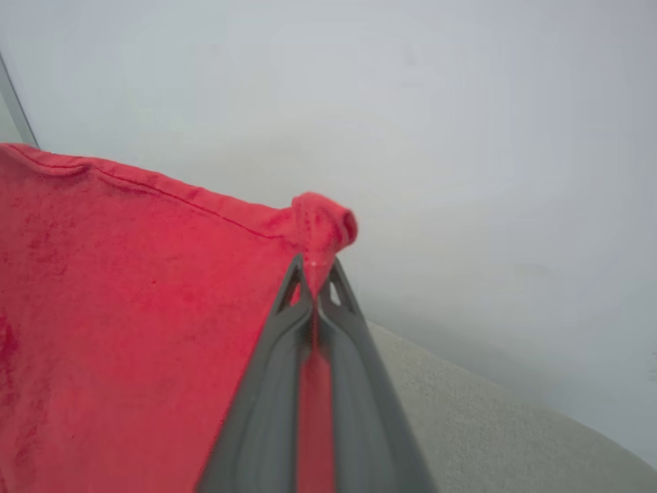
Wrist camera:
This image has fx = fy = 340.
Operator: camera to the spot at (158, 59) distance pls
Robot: 56.9 cm
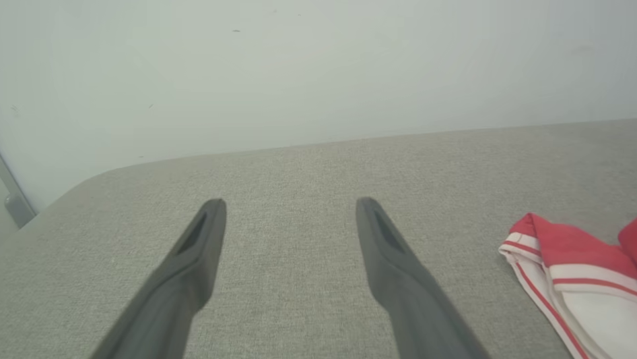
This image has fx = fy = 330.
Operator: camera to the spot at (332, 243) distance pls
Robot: 29.3 cm
